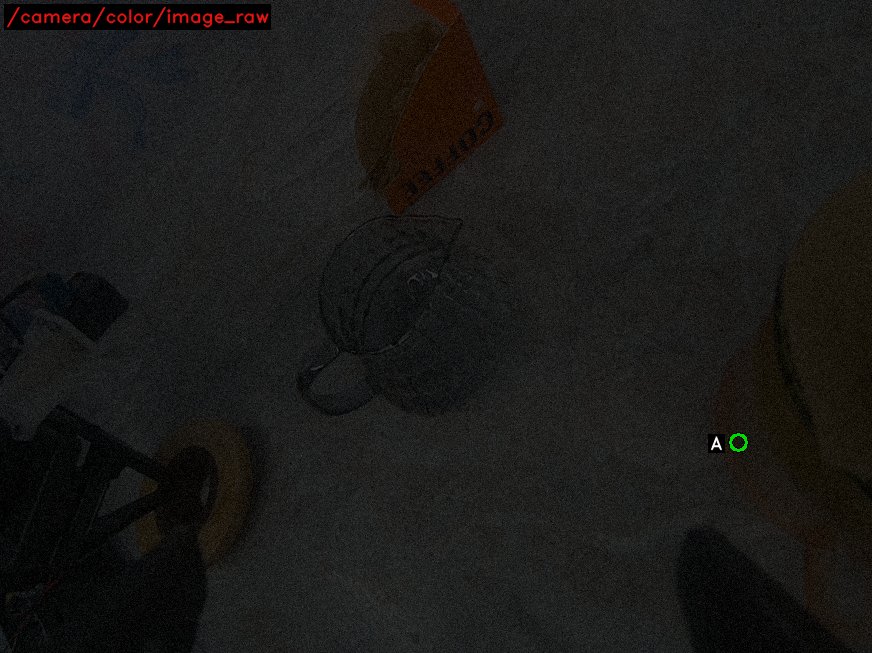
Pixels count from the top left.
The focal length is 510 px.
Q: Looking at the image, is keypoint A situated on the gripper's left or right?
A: right
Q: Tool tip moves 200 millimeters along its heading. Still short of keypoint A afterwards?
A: nope
